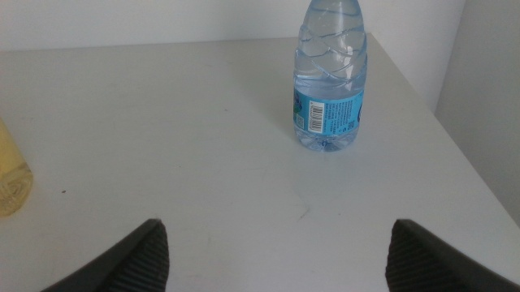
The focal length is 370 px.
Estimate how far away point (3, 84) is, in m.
0.502
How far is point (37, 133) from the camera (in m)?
0.409
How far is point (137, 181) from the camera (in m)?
0.343
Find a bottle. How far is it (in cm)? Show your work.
Pixel: (331, 49)
Endpoints: (294, 74), (365, 76)
Size in the image = √((365 − 294)² + (76 − 74)²) = 71 px
True size ≈ 6.3 cm
Depth = focal length × true size ÷ size in the image = 370 × 6.3 ÷ 71 = 32.8 cm
